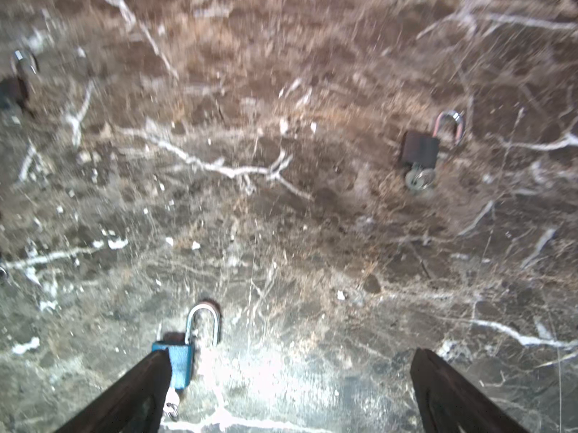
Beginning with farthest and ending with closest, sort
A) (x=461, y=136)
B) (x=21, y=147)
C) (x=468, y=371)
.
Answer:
(x=21, y=147) > (x=461, y=136) > (x=468, y=371)

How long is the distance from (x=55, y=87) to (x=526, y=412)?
562 millimetres

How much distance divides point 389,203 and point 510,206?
0.106m

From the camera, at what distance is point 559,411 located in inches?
7.57

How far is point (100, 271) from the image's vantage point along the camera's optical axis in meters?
0.252

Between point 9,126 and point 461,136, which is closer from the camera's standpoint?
point 461,136

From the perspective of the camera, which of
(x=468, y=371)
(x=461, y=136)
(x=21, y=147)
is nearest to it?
(x=468, y=371)

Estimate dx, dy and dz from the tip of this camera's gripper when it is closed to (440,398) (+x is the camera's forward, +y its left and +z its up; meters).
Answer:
(-0.021, -0.047, 0.002)

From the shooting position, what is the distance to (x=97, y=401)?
6.6 centimetres

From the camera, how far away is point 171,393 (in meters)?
0.227

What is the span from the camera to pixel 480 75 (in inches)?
9.46

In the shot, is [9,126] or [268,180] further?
[9,126]

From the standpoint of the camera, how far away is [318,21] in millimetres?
267

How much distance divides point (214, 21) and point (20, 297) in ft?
1.152

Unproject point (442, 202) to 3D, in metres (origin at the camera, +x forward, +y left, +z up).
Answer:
(0.226, -0.143, 0.011)

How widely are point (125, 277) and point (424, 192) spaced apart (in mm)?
306

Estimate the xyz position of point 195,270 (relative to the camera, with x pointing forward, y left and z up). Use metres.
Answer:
(0.242, 0.093, -0.051)

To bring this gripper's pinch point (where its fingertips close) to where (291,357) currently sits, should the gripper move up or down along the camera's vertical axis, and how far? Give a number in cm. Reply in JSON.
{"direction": "down", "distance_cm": 6.8}

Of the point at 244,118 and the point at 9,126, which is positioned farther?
the point at 9,126

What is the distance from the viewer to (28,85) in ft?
0.969

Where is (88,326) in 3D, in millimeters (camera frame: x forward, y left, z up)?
(245, 204, -105)

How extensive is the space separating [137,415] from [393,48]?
1.060 ft

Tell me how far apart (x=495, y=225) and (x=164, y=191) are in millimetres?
322

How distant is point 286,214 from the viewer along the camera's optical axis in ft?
0.788

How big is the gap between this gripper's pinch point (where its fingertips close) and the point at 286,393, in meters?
0.157

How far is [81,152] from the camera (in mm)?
275

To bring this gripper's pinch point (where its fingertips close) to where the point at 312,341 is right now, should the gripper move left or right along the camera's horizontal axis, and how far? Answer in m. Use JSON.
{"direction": "right", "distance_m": 0.022}
